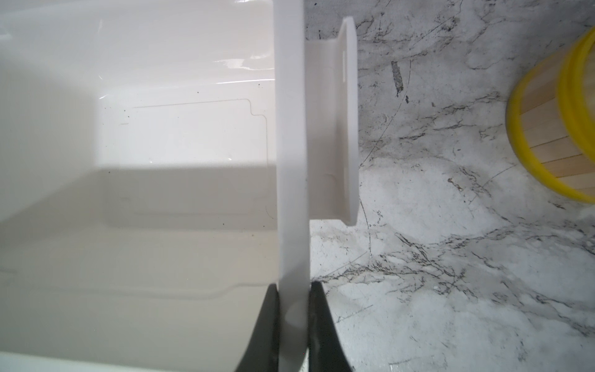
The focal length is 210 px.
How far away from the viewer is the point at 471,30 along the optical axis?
263 millimetres

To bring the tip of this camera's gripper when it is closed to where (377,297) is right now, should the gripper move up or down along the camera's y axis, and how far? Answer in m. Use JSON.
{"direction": "down", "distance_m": 0.076}

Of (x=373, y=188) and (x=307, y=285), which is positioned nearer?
(x=307, y=285)

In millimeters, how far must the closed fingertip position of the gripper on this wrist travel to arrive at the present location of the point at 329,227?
167

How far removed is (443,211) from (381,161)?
86 mm

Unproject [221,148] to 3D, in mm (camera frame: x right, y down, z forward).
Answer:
(-76, -31, 236)

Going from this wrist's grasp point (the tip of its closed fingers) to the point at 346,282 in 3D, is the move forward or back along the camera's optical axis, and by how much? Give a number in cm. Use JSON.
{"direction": "forward", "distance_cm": 14.8}

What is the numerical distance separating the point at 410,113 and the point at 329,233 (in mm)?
173

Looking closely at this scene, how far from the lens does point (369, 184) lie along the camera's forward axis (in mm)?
254

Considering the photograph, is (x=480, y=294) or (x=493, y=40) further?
(x=493, y=40)

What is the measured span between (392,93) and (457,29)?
0.371ft

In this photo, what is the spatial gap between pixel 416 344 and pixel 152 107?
1.281 feet

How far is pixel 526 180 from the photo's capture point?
231 millimetres

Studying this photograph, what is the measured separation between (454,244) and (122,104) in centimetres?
41.9

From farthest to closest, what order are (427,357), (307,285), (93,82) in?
(93,82) → (427,357) → (307,285)

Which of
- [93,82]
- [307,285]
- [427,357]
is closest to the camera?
[307,285]

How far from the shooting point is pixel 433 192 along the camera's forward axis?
0.797ft

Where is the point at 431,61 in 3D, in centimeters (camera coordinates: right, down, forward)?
(18.1, -13.8, 26.5)

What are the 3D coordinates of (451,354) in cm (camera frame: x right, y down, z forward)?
(17.0, 17.3, 21.8)

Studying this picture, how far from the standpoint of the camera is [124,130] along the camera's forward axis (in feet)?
0.839

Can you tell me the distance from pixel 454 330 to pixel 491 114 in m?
0.232

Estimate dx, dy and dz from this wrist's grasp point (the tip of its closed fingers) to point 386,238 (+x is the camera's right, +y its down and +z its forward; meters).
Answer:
(0.114, 0.015, 0.149)

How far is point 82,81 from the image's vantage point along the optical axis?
0.240m

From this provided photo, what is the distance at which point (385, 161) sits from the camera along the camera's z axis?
25.6 centimetres

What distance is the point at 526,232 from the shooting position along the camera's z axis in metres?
0.224

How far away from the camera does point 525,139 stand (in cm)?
22.3
